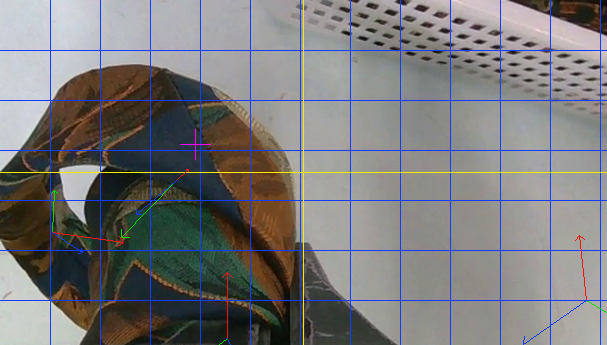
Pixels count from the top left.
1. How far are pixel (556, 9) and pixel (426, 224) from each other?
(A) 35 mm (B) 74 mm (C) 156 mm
(C)
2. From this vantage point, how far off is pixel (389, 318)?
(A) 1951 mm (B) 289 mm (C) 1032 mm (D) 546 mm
(B)
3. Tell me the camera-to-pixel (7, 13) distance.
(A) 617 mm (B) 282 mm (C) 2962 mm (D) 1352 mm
(B)
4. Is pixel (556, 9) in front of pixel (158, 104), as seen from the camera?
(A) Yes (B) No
(B)
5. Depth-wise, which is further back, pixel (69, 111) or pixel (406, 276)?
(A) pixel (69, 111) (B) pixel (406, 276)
(B)
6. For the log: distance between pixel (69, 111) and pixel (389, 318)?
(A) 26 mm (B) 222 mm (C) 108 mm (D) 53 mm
(B)
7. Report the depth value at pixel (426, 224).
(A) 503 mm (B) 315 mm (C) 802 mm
(B)
